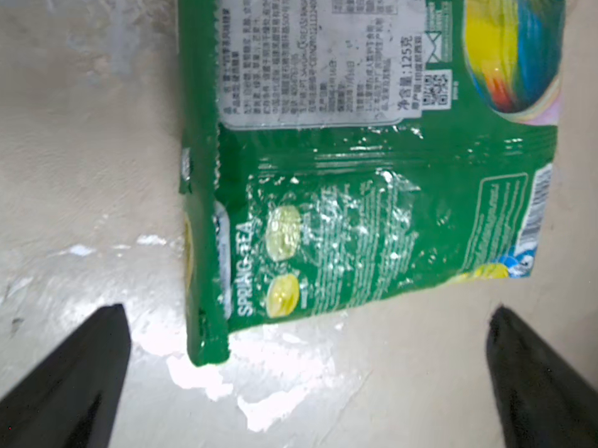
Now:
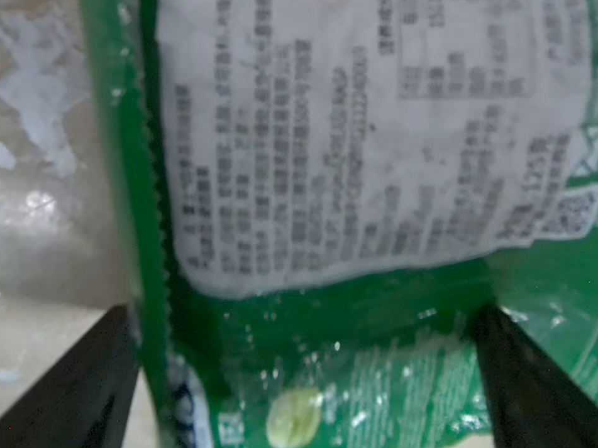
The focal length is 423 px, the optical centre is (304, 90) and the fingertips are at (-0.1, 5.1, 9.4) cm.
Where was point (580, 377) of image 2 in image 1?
[477, 233]
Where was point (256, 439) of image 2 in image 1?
[259, 248]
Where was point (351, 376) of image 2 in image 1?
[320, 208]
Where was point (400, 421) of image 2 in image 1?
[354, 258]
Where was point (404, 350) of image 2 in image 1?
[354, 195]
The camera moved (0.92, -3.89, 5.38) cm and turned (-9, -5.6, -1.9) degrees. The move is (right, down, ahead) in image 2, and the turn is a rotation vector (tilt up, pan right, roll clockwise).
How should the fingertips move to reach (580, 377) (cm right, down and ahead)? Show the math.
Match in image 1: (477, 233)
Lens distortion: small
Without the rotation = (477, 233) rotated by (9, 5.6, 1.9) degrees = (515, 173)
Parallax in y = 173 − 377 = -204 px
Pixels from centre = 173 − 90 = 83 px
Depth = (focal length × move down − pixels from centre × move ahead) ÷ parallax = (423 × (-3.89) − 83 × 5.38) ÷ (-204) = (-1645.47 − 446.54) ÷ (-204) = -2092.01 ÷ (-204) = 10.3 cm
Right of the camera ≈ 6.8 cm
Down from the camera ≈ 6.6 cm
From the fingertips = (right, down, depth) − fingertips = (6.8, 6.6, 10.3) − (-0.1, 5.1, 9.4) = (6.9, 1.5, 0.9) cm
Is that point where the fingertips would close? no
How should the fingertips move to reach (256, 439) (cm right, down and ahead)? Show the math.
Match in image 1: (259, 248)
Lens distortion: small
Without the rotation = (259, 248) rotated by (9, 5.6, 1.9) degrees = (298, 174)
Parallax in y = 174 − 439 = -265 px
Pixels from centre = 174 − 90 = 84 px
Depth = (focal length × move down − pixels from centre × move ahead) ÷ parallax = (423 × (-3.89) − 84 × 5.38) ÷ (-265) = (-1645.47 − 451.92) ÷ (-265) = -2097.39 ÷ (-265) = 7.9 cm
Right of the camera ≈ -0.9 cm
Down from the camera ≈ 6.2 cm
From the fingertips = (right, down, depth) − fingertips = (-0.9, 6.2, 7.9) − (-0.1, 5.1, 9.4) = (-0.8, 1.1, -1.5) cm
Is that point where the fingertips would close? yes
